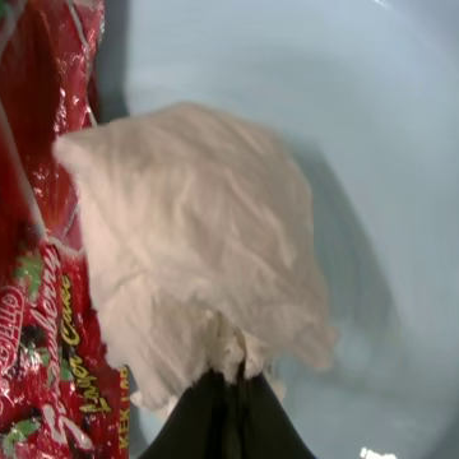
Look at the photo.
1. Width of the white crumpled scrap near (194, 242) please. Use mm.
48 millimetres
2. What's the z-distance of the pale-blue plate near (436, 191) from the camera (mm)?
91 millimetres
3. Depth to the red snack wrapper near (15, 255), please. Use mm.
106 millimetres
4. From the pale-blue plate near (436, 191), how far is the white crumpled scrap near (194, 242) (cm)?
5.5 centimetres
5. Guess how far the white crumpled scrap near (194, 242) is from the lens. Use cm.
7.9 centimetres
